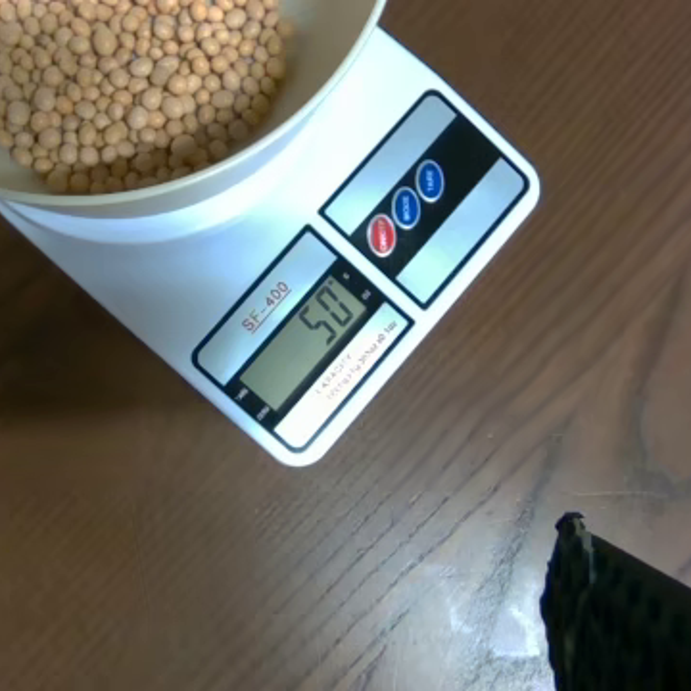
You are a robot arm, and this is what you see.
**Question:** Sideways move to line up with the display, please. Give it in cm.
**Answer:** right: 2.5 cm

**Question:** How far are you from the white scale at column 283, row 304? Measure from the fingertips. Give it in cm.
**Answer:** 15.0 cm

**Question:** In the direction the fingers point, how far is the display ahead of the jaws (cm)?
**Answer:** 14.8 cm

